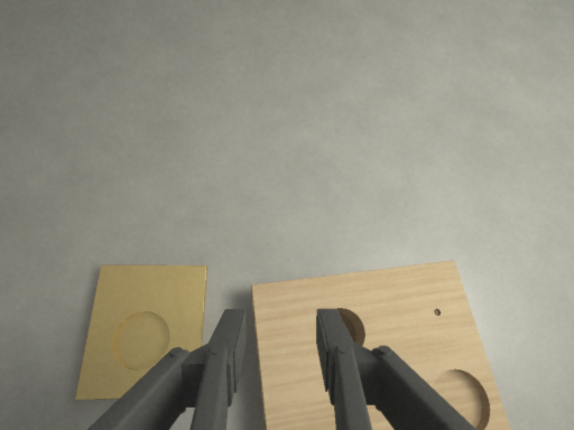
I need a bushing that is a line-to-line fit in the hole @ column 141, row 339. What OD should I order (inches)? about 1.6 inches
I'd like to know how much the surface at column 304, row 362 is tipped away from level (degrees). about 0°
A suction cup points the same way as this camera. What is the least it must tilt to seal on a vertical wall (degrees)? about 67°
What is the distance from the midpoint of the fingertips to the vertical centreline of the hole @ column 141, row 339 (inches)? about 3.7 inches
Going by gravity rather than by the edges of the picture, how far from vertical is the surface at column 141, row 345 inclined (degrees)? about 90°
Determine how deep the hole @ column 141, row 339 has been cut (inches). about 0.2 inches
